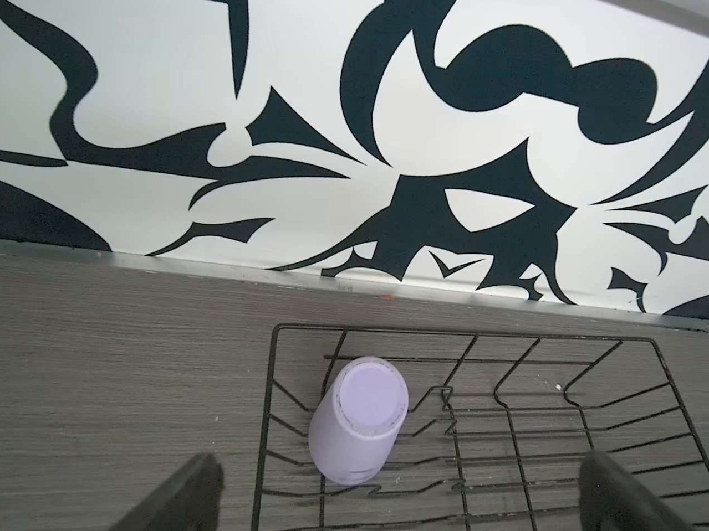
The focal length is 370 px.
**Moving forward 3.3 inches along where it's aimed, does the hand stay short of the lilac tumbler?
a) Yes
b) No**
a)

**Which way is the lilac tumbler from the fingertips, left or right, and how far?
a) 1.0 inches right
b) 1.0 inches left**
b)

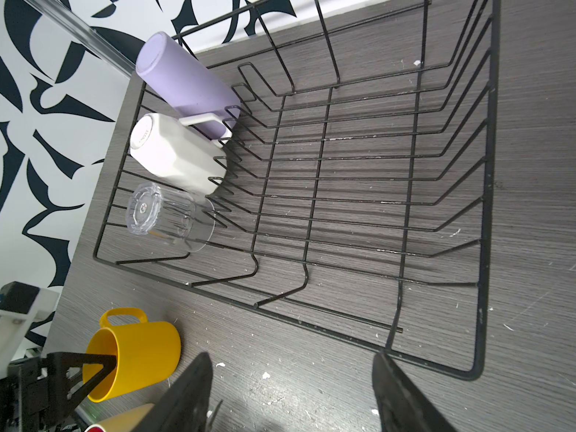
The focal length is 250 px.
**Moving forward 10 inches along where it's aimed, does the hand stay short of the yellow mug at (145, 343)?
a) No
b) Yes**
a)

**Which way is the yellow mug at (145, 343) from the fingertips, left or right, and how far?
a) 7.9 inches left
b) 7.9 inches right**
a)

